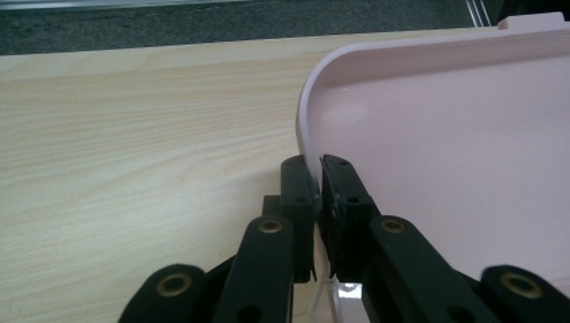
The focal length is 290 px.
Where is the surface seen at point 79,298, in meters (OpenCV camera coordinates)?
(-0.138, 0.092, 0.195)

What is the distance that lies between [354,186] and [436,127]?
10.5 centimetres

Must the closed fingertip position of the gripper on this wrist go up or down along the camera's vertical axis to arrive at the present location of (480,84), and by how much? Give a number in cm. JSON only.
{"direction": "up", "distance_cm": 5.2}

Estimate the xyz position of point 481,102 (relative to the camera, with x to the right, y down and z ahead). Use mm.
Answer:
(113, -34, 167)

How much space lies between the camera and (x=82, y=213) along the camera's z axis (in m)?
0.205

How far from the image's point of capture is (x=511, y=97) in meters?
0.170

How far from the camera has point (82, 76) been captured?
0.733 feet

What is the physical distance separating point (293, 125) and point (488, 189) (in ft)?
0.481

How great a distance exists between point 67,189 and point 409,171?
0.748 feet

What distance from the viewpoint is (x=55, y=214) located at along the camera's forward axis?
0.201 m

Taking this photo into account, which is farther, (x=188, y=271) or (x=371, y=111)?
(x=371, y=111)

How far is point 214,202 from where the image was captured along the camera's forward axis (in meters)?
0.225

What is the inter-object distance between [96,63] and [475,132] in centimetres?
27.1

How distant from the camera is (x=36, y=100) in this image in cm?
21.3

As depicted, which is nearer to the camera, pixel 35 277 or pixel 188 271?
pixel 188 271

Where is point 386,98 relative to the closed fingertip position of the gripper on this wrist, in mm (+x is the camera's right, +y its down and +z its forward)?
(46, -42, 47)

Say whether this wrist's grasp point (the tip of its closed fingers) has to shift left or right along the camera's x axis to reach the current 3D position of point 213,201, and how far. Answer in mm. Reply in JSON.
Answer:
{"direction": "left", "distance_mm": 65}

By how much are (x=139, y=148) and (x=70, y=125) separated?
0.051 metres

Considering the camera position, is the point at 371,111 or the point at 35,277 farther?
the point at 35,277

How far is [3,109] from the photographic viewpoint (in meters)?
0.207

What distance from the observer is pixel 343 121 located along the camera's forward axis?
0.516 ft

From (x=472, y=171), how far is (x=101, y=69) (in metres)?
0.270

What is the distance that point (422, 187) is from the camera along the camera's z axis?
161 millimetres

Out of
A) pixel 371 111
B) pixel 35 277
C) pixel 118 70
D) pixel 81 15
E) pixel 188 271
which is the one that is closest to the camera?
pixel 188 271

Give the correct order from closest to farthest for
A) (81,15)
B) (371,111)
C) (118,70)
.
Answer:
(371,111) → (118,70) → (81,15)

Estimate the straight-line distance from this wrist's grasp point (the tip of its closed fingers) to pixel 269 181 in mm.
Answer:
127

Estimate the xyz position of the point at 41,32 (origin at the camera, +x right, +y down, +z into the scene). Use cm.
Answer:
(-72.1, -38.0, 85.5)
